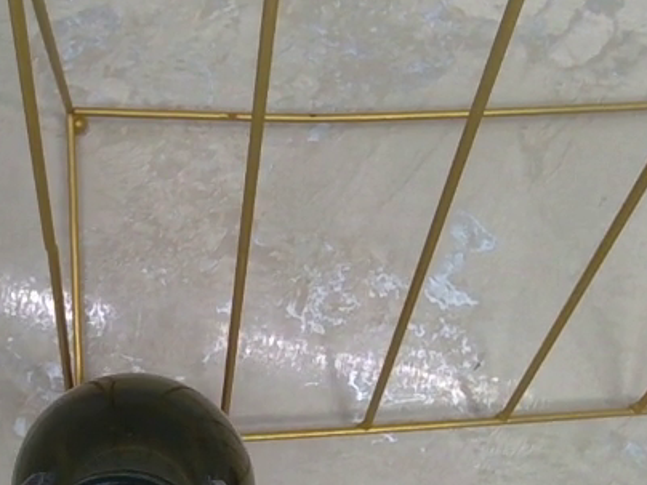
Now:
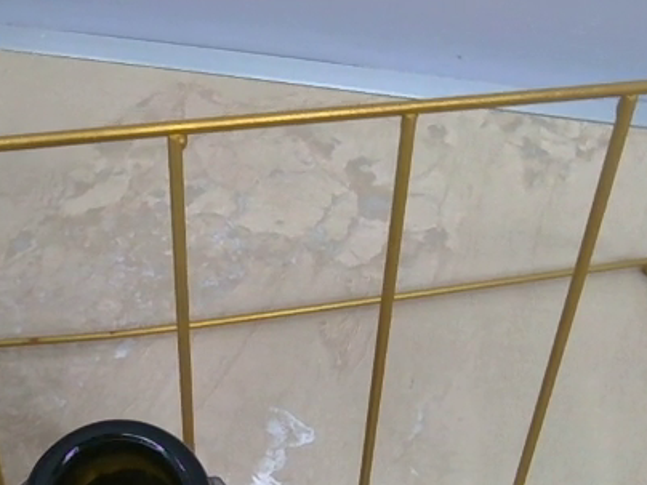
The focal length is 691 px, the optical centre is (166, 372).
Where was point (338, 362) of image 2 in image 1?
[532, 171]
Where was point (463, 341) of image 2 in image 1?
out of view
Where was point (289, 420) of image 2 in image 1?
[473, 224]
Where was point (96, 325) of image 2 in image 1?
[291, 103]
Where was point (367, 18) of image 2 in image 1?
out of view
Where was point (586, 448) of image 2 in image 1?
out of view
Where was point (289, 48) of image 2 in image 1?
out of view
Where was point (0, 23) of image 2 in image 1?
out of view
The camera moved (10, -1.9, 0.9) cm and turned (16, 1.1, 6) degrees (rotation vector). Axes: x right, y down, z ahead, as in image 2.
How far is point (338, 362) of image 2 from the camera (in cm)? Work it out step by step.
In image 1: (532, 171)
Lens distortion: small
With the camera's turn undone = (532, 171) rotated by (-16, -1.1, -6) degrees = (487, 336)
Disparity in x = 487 - 338 = 149 px
Pixels from centre = 487 - 166 = 321 px
Depth = (focal length · move right - pixels from centre · move ahead) / disparity = (691 · 10 - 321 · 0.9) / 149 = (6910 - 288.9) / 149 = 6621.1 / 149 = 44.4 cm
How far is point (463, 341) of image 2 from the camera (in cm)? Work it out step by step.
In image 1: out of view, so can't triangulate
Depth ≈ 44.3 cm
